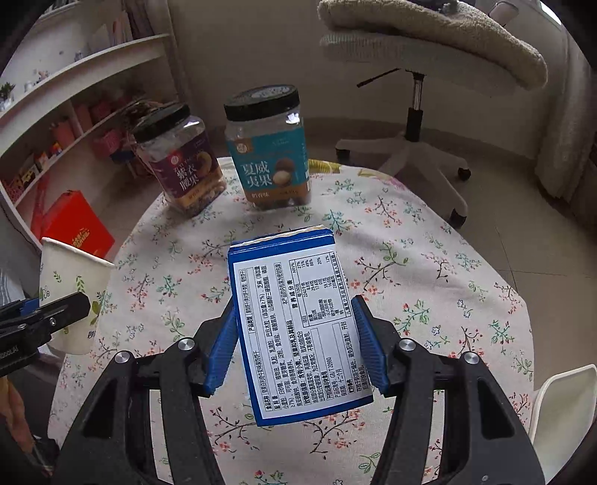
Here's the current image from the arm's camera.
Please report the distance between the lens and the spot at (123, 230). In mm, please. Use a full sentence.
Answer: The distance between the camera and the spot at (123, 230) comes out to 788 millimetres.
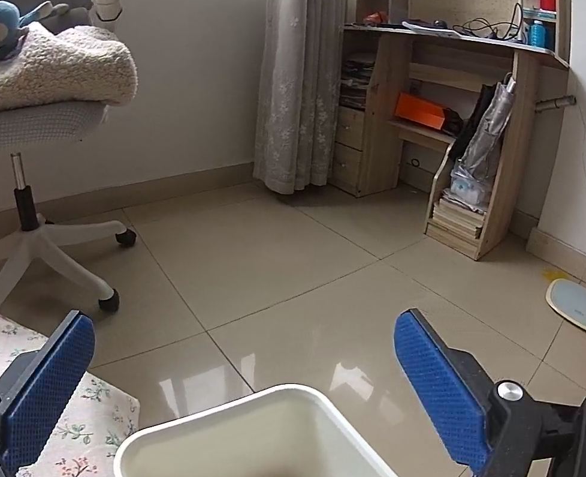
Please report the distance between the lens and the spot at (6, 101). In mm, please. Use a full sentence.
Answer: The distance between the camera and the spot at (6, 101) comes out to 457 millimetres.
